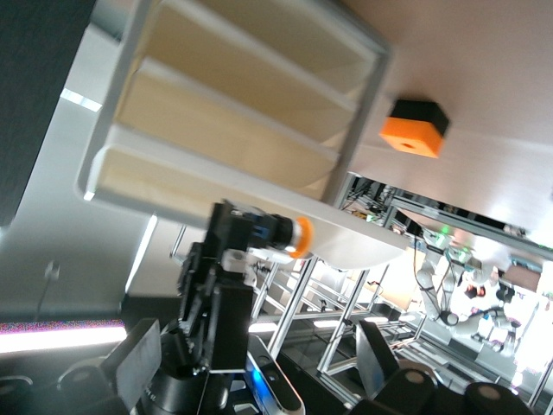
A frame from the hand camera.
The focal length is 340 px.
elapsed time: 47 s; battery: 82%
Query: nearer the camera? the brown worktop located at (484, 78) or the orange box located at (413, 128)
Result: the brown worktop
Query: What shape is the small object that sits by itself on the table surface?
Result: It is roughly a cube.
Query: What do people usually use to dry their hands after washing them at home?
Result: A towel
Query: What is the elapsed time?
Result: 47 seconds
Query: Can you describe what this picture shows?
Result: A tilted view from a robot's gripper shows a pale drawer unit and a small orange and black block on a table, with metal frames and other robot equipment in the background.
